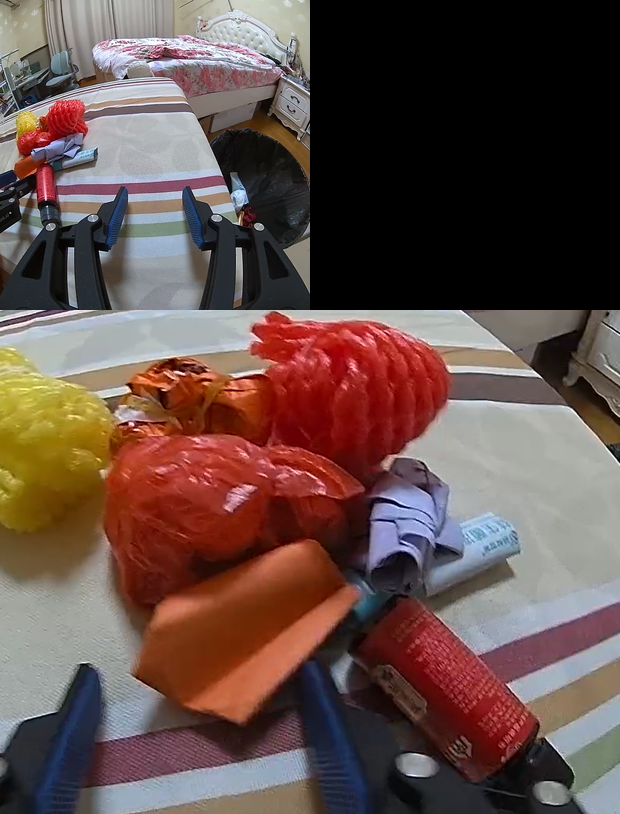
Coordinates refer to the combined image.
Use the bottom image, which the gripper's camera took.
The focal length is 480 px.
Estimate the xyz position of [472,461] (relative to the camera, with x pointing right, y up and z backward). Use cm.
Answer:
(7.2, 4.2, -19.8)

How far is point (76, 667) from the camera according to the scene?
0.382 feet

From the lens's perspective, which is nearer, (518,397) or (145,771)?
(145,771)

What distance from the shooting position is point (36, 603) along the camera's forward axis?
126 mm

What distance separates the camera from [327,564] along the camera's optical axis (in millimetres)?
122

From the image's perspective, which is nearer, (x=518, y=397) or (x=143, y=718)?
(x=143, y=718)

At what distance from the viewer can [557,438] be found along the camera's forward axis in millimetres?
228

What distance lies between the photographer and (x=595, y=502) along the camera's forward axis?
201mm

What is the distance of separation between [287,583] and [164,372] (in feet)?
0.275

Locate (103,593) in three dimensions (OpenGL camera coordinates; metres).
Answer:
(-0.060, -0.009, -0.132)

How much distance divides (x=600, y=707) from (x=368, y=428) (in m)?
0.118

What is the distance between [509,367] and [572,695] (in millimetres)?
215

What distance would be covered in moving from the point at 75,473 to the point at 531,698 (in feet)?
0.506

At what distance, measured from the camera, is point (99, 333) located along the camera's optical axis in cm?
23.2

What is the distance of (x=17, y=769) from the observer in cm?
6.9

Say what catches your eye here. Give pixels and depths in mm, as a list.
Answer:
- orange paper [243, 637]: 111 mm

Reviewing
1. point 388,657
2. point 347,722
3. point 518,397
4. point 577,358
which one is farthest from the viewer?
point 577,358

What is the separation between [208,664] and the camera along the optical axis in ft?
0.355
